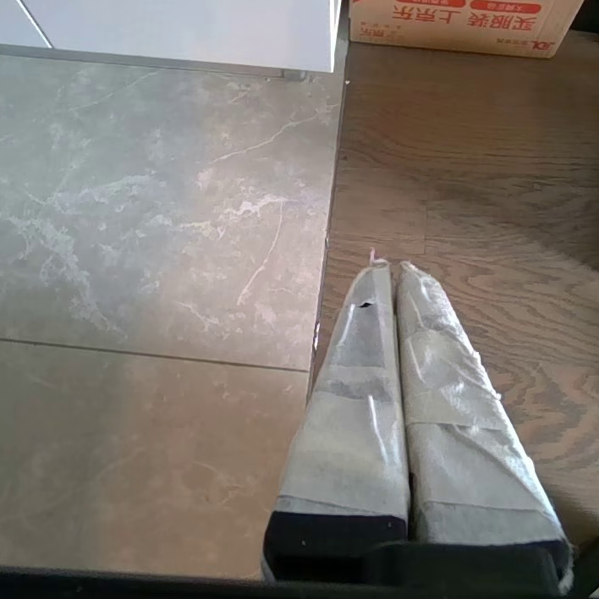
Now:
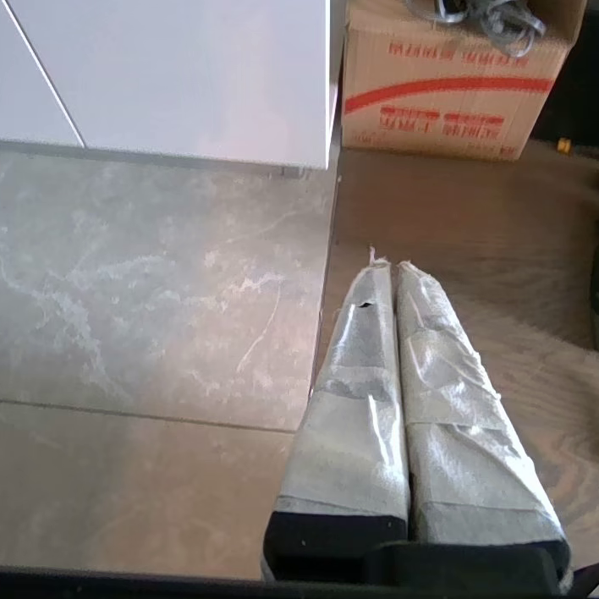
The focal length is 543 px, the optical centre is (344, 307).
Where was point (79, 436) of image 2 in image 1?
[73, 375]
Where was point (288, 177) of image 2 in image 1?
[288, 79]
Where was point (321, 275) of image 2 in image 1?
[327, 196]
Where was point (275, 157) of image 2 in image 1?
[272, 59]
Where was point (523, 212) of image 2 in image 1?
[556, 121]
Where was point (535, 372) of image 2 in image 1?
[561, 305]
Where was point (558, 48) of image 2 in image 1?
out of view
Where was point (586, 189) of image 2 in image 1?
out of view
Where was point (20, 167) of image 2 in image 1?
out of view
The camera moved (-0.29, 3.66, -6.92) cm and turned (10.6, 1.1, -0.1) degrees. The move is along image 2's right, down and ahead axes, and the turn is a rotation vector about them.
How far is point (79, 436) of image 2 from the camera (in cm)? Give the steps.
In image 1: (73, 375)
Lens distortion: small
Without the rotation = (73, 375) rotated by (-10.6, -1.1, 0.1) degrees = (48, 481)
Disparity in y = 481 - 436 = 45 px
Pixels from centre = 481 - 307 = 174 px
Depth = (focal length * move down - pixels from centre * move ahead) / disparity = (543 * 3.66 - 174 * (-6.92)) / 45 = (1987.38 - (-1204.08)) / 45 = 3191.46 / 45 = 70.9 cm
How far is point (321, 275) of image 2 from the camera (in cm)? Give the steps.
In image 1: (327, 196)
Lens distortion: small
Without the rotation = (327, 196) rotated by (-10.6, -1.1, 0.1) degrees = (317, 298)
Disparity in y = 298 - 275 = 23 px
Pixels from centre = 298 - 307 = -9 px
Depth = (focal length * move down - pixels from centre * move ahead) / disparity = (543 * 3.66 - (-9) * (-6.92)) / 23 = (1987.38 - 62.28) / 23 = 1925.1 / 23 = 83.7 cm
